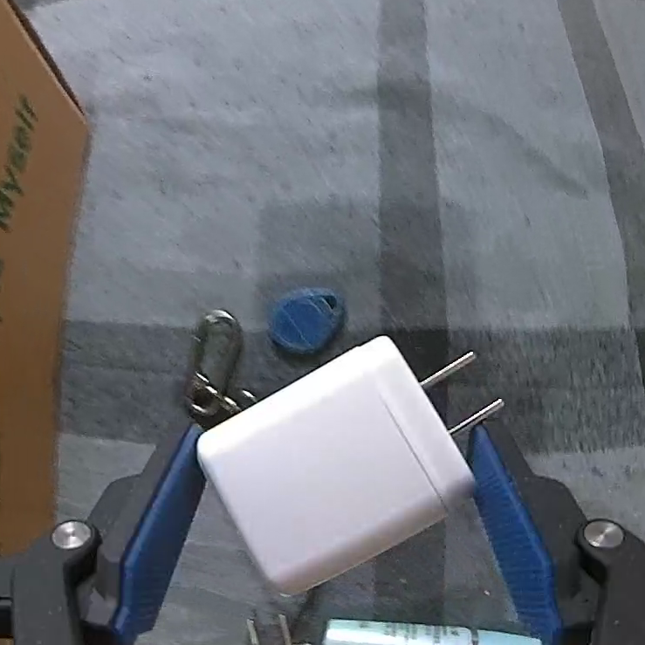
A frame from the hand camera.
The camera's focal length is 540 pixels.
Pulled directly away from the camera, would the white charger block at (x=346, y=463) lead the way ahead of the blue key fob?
no

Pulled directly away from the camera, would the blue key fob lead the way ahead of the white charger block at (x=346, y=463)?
yes

